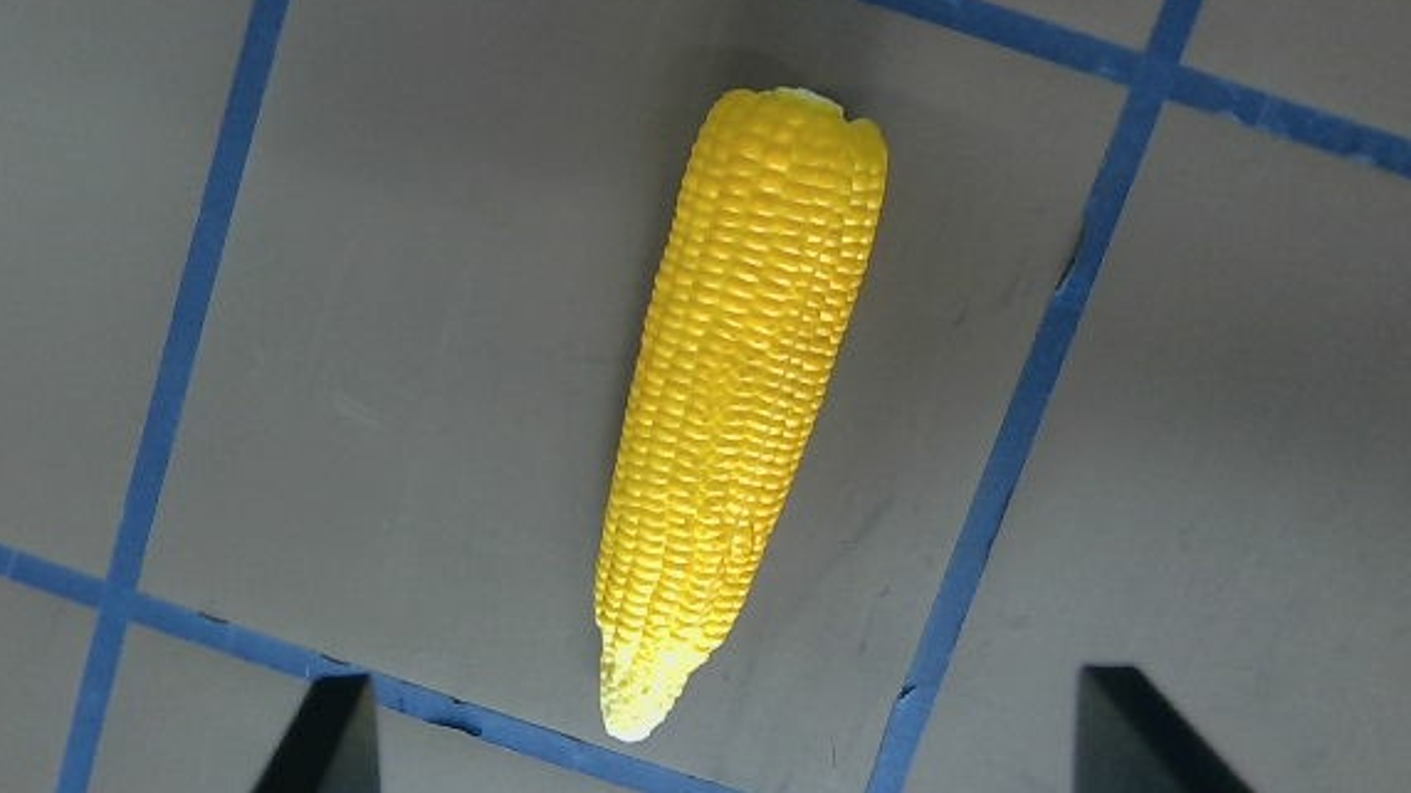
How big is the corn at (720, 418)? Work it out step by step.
Actual size ≈ 18.3 cm
Edges: (633, 739), (810, 91)
Size in pixels = sqrt((810 - 633)^2 + (739 - 91)^2) = 672 px
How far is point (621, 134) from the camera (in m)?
0.319
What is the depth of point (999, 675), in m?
0.333
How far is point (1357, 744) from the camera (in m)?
0.328
